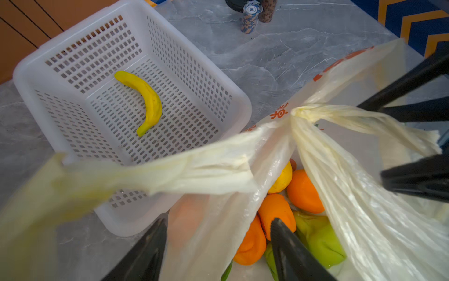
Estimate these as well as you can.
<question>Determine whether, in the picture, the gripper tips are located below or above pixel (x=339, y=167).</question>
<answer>Below</answer>
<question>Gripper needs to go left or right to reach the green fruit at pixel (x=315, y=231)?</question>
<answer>Right</answer>
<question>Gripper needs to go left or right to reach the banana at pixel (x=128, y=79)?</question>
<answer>Left</answer>
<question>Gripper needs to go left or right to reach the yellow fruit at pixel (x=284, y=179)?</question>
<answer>Right</answer>
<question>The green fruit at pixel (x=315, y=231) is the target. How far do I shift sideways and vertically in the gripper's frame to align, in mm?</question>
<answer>Right: 157 mm, down: 150 mm</answer>
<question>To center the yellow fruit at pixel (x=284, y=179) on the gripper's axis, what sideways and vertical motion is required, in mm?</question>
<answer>Right: 112 mm, down: 88 mm</answer>
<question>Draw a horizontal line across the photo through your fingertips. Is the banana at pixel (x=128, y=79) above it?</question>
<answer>Yes</answer>
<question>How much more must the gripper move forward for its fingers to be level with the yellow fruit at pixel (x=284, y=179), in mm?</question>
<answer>144 mm</answer>
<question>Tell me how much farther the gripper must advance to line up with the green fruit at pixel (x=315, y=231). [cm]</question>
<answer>9.9 cm</answer>
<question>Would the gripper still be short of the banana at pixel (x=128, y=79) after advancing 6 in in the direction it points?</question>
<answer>Yes</answer>
